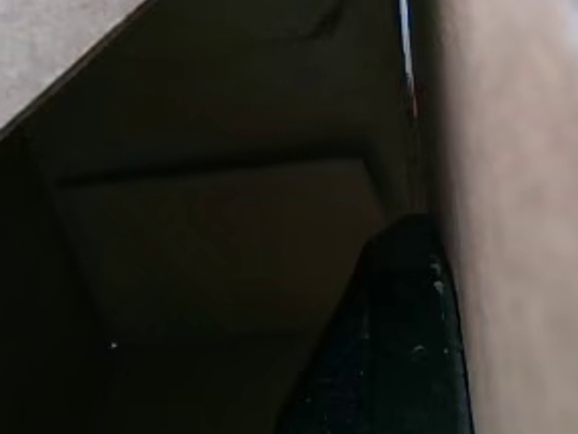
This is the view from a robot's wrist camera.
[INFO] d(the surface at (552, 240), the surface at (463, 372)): 2 cm.
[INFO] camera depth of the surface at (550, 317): 5 cm.
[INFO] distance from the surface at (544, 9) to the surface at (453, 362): 3 cm.
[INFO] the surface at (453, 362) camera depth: 7 cm.
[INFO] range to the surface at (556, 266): 5 cm.
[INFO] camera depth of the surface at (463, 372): 7 cm.
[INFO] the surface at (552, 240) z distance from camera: 5 cm.
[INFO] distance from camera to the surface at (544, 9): 5 cm.
